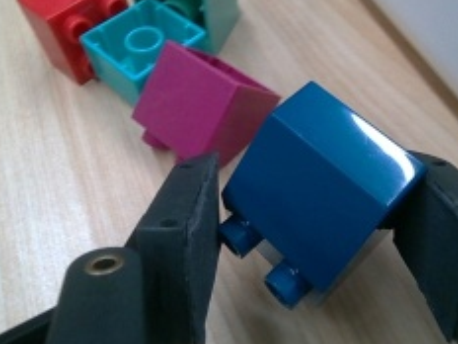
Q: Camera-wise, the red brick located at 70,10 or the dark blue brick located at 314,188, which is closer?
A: Of the dark blue brick located at 314,188 and the red brick located at 70,10, the one nearer the lens is the dark blue brick.
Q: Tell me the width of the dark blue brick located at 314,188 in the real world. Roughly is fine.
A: For the dark blue brick located at 314,188, the width is 3 cm.
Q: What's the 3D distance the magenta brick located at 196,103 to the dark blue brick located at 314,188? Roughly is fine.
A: The magenta brick located at 196,103 and the dark blue brick located at 314,188 sit about 6 cm from each other.
